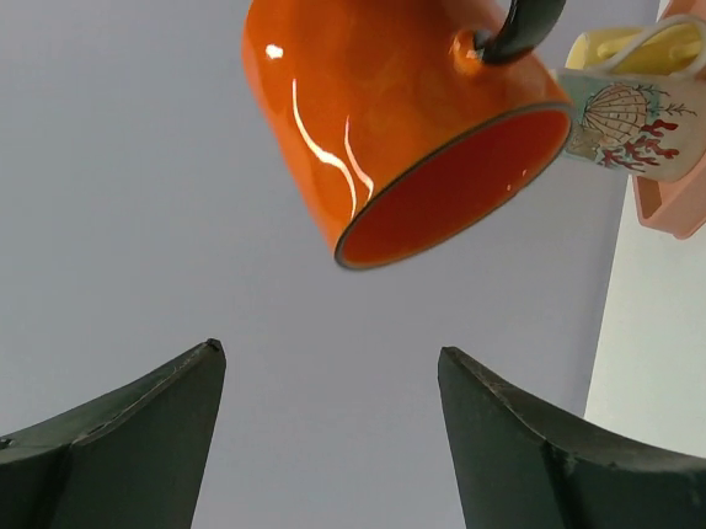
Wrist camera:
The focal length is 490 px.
If I slice the image with a vertical cut through the gripper, which piece, right or left, would not contain the black handle at (517, 33)?
Left.
Scanning the image from right to left, would you reach the black handle at (517, 33) after or before the gripper?
Before.
